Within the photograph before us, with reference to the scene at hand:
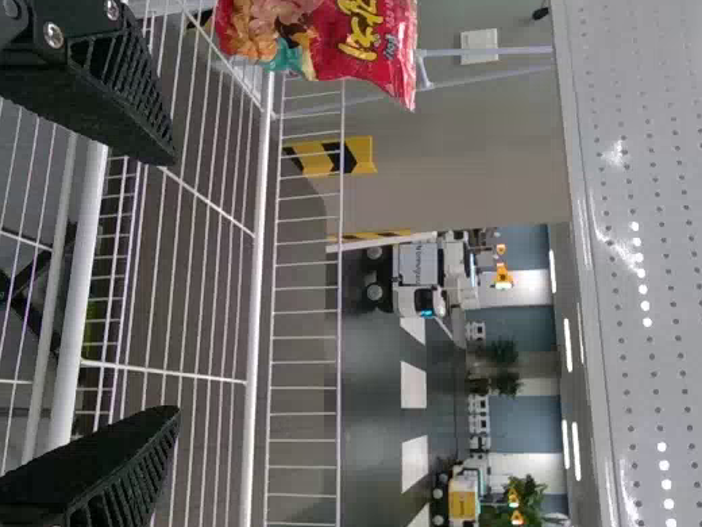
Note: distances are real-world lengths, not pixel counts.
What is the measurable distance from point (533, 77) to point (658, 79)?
1218mm

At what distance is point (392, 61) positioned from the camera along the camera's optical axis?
590 mm

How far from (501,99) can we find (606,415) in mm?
1402

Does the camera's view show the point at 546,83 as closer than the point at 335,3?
No

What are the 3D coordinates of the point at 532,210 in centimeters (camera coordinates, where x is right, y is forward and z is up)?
(74.8, 215.7, 21.9)

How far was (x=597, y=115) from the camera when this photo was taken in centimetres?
54.9

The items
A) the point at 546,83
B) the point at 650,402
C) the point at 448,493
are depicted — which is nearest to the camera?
the point at 650,402

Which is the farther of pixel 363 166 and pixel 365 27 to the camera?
pixel 363 166

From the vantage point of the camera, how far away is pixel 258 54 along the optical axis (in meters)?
0.574

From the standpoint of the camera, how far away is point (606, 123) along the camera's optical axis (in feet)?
1.785

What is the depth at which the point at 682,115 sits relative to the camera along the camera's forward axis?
0.527 metres

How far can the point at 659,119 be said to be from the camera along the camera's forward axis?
53.1cm

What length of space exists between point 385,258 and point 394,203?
8.955 ft

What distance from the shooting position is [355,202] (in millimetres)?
2135

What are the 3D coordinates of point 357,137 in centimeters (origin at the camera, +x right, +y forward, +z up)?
(2.3, 179.1, 42.0)

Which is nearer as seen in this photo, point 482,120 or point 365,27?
point 365,27

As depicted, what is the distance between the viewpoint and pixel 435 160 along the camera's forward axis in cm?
176.3

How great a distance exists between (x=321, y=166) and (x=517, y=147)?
25.65 inches

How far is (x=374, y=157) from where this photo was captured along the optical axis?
1.787 m

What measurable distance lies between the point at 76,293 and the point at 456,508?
821.7 cm

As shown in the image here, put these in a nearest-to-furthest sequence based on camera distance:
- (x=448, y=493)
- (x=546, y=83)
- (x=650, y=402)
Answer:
(x=650, y=402) < (x=546, y=83) < (x=448, y=493)

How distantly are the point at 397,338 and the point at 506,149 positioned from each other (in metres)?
4.671

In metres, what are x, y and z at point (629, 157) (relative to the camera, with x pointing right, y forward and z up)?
(0.285, 0.529, 0.109)
